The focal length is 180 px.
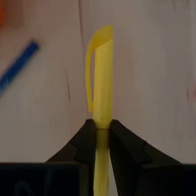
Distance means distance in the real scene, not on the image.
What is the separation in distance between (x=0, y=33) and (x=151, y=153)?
14.7 cm

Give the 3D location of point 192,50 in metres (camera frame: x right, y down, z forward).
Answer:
(0.080, -0.040, 0.152)

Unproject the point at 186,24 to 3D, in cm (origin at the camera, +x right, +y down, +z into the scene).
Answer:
(7.4, -6.2, 15.1)

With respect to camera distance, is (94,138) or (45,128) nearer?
(94,138)

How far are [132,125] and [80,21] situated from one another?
0.321ft

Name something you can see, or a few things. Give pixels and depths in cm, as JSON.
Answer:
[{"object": "clip", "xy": [89, 71], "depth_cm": 14.8}]

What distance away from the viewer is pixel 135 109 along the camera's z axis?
15.1 centimetres

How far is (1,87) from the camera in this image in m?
0.141

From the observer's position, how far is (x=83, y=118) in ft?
0.489

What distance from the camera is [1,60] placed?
0.144m

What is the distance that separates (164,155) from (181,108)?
9.9cm

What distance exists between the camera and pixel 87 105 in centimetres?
14.9

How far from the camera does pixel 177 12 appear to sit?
15.0 centimetres

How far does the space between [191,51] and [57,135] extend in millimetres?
134

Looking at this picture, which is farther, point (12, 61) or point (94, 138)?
point (12, 61)

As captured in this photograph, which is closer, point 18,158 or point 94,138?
point 94,138

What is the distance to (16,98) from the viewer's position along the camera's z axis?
0.477ft

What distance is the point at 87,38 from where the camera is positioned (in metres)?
0.147
